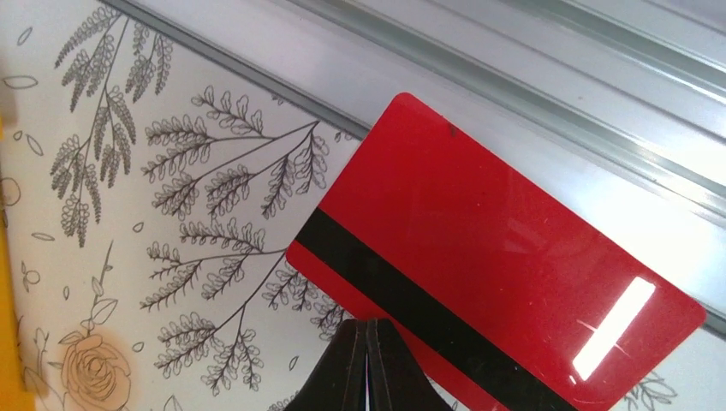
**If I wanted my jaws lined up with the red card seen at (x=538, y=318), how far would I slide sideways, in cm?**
Right by 4 cm.

